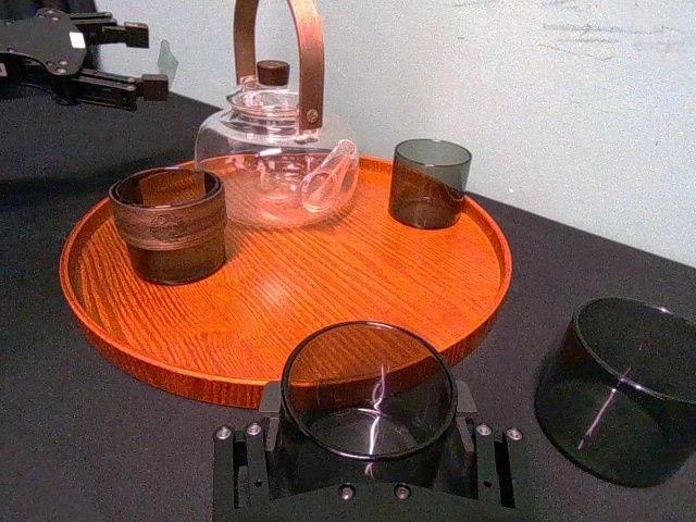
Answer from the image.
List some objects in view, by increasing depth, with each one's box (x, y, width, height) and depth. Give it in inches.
1. round wooden tray: [60, 158, 452, 250]; 9.8 in
2. cup with wooden band: [109, 167, 117, 118]; 10.2 in
3. glass teapot: [196, 0, 163, 227]; 12.7 in

